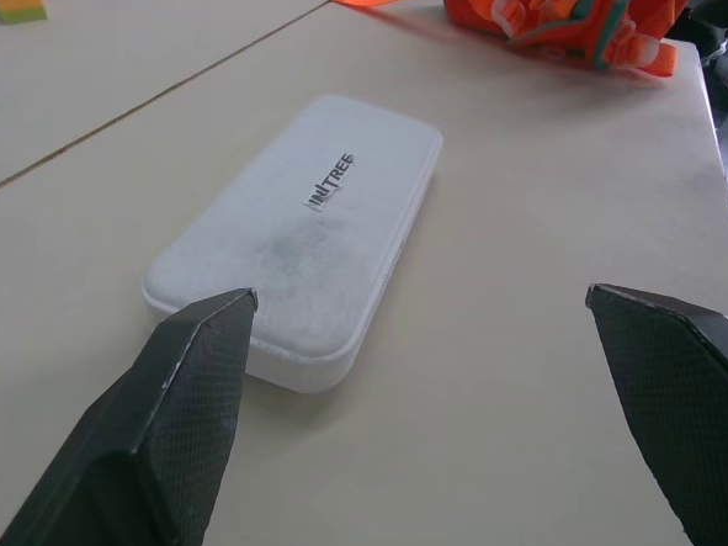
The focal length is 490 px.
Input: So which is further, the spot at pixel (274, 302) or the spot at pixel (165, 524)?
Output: The spot at pixel (274, 302), it's more distant.
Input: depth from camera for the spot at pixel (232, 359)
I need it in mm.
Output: I'd estimate 87 mm.
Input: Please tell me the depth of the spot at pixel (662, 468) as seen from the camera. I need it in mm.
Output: Estimated at 77 mm.
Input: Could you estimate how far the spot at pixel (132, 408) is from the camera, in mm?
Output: Close to 60 mm.
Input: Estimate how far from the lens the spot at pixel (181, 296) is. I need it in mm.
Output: 151 mm.
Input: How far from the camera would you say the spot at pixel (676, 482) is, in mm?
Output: Maybe 73 mm.
